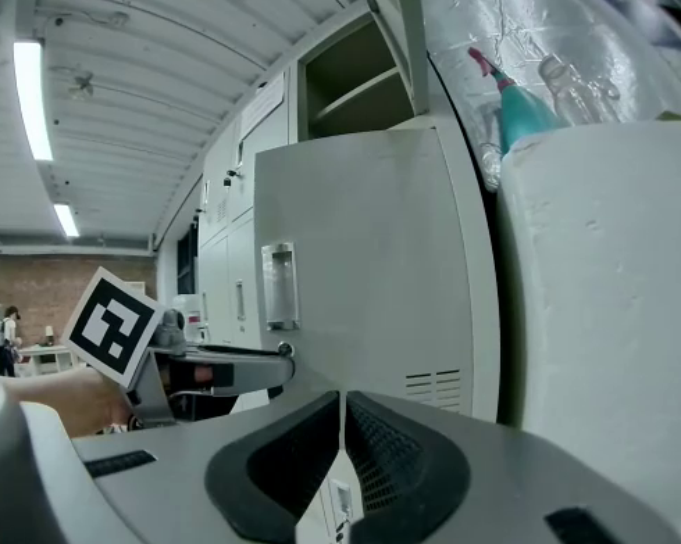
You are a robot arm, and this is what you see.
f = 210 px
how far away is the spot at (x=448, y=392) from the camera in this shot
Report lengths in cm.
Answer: ~21.4 cm
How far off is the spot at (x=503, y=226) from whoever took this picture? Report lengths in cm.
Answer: ~22.1 cm
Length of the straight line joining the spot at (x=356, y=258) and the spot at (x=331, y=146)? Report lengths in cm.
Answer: ~15.9 cm
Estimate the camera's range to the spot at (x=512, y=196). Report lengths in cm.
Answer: ~17.6 cm
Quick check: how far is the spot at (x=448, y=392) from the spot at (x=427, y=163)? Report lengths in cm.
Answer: ~29.1 cm
